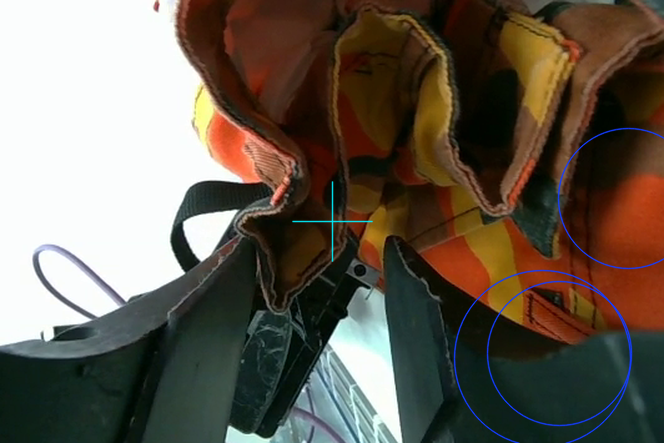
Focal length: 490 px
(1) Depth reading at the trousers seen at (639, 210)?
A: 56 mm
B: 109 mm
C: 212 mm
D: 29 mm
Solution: B: 109 mm
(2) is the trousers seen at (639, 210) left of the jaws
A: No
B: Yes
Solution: A: No
